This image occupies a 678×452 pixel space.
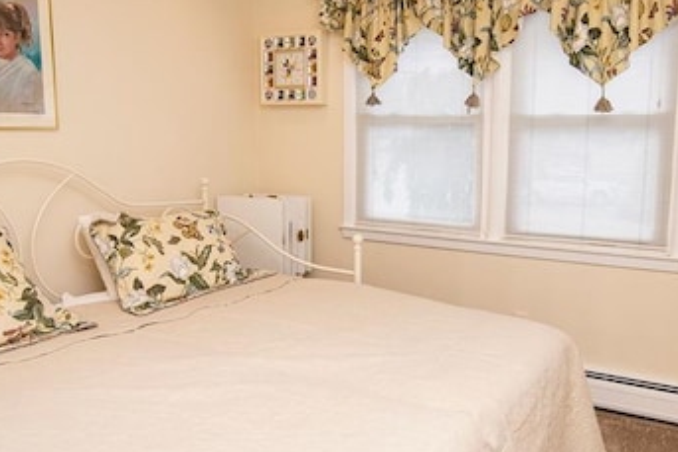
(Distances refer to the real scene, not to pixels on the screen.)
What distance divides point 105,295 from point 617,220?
2398mm

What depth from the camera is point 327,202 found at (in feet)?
12.5

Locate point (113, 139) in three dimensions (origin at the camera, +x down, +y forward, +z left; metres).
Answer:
(-0.42, 3.09, 1.08)

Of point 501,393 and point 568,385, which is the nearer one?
point 501,393

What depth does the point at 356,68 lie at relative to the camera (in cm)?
360

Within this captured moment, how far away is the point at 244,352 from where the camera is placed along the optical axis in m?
2.06

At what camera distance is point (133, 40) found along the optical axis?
10.3 ft

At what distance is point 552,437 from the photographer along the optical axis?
2.02 metres

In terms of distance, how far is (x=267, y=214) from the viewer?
355 cm

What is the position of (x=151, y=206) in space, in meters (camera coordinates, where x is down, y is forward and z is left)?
(-0.10, 3.29, 0.96)

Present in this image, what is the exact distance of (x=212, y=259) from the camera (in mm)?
2893

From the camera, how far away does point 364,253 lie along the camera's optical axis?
3709mm

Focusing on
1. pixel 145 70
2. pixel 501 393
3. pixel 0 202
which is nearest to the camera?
pixel 501 393

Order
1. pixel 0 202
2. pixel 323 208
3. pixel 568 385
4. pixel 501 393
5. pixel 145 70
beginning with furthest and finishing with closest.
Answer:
pixel 323 208 → pixel 145 70 → pixel 0 202 → pixel 568 385 → pixel 501 393

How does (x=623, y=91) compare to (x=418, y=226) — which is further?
(x=418, y=226)

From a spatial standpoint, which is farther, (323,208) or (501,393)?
(323,208)

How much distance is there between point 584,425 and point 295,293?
1274 mm

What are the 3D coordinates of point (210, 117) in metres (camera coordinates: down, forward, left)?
(-0.62, 3.63, 0.73)

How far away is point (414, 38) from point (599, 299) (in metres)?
1.67

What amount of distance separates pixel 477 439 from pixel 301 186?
2.53 metres

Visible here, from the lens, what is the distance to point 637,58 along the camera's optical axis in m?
2.84

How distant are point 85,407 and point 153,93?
2.01 meters

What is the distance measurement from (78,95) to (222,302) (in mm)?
1181
